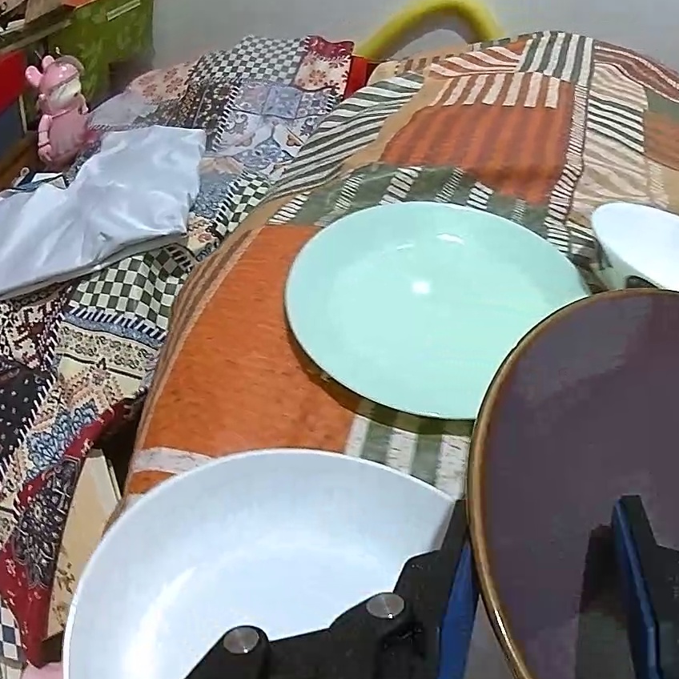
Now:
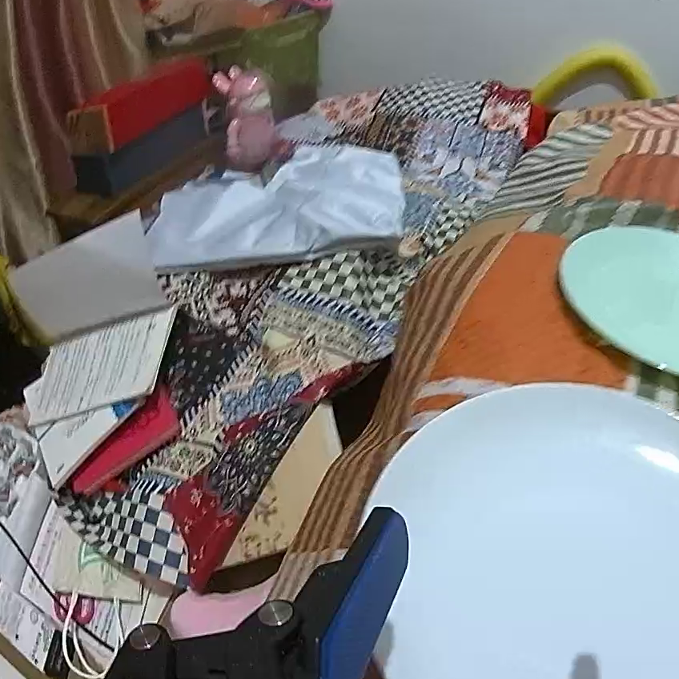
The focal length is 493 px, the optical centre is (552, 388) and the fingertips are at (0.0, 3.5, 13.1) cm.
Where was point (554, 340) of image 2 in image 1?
[275, 380]
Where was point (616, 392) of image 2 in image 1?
[326, 453]
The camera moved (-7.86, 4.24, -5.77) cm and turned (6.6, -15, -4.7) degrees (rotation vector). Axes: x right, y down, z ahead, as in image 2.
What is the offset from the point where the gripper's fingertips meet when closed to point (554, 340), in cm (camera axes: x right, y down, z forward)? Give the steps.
Match in image 1: (275, 380)
Lens distortion: too large to triangulate
Estimated depth ≈ 29.8 cm
Right of the camera = (x - centre x) · depth / focal length = (554 - 552) · 29.8 / 493 = 0.1 cm
Down from the camera = (y - centre y) · depth / focal length = (340 - 388) · 29.8 / 493 = -2.9 cm
From the fingertips = (right, down, depth) - fingertips = (0.1, -2.9, 29.8) - (0.0, 3.5, 13.1) = (0.1, -6.4, 16.7) cm
Between the fingers? no
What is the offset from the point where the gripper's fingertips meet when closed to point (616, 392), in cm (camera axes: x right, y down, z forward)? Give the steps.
Match in image 1: (326, 453)
Lens distortion: too large to triangulate
Estimated depth ≈ 25.5 cm
Right of the camera = (x - centre x) · depth / focal length = (616 - 552) · 25.5 / 493 = 3.3 cm
Down from the camera = (y - centre y) · depth / focal length = (392 - 388) · 25.5 / 493 = 0.2 cm
From the fingertips = (right, down, depth) - fingertips = (3.3, 0.2, 25.5) - (0.0, 3.5, 13.1) = (3.3, -3.3, 12.4) cm
Between the fingers? no
